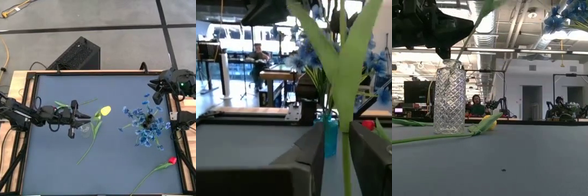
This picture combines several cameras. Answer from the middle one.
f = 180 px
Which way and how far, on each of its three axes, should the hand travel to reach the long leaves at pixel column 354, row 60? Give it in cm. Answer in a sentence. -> The move is 1.2 cm right, 4.1 cm up and 1.8 cm forward.
